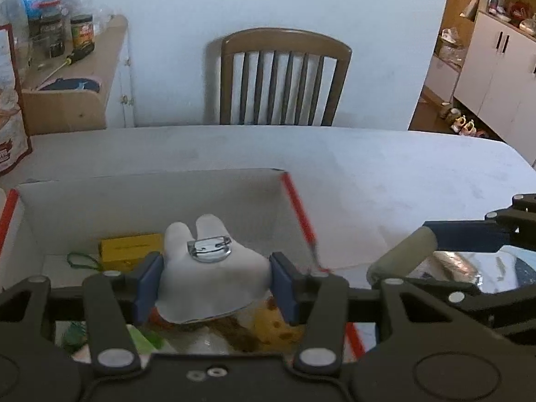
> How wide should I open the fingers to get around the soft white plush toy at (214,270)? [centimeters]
I'd estimate 4.4 cm.
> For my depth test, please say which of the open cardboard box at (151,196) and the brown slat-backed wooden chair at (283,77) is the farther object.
the brown slat-backed wooden chair
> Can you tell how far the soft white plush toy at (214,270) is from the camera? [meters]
The depth is 0.135 m.
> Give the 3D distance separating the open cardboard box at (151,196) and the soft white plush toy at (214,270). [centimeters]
About 20.9 cm apart.
